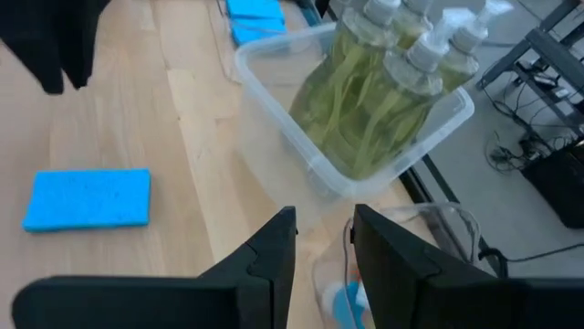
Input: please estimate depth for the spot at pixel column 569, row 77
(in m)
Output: 1.891 metres.
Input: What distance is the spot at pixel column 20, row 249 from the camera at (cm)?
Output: 26.9 centimetres.
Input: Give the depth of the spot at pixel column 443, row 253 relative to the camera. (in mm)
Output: 68 millimetres.
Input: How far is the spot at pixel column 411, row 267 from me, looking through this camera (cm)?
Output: 6.2 centimetres.
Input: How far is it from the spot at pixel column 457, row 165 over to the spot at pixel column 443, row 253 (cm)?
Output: 201.6 centimetres.
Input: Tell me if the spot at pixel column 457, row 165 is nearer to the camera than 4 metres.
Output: Yes.
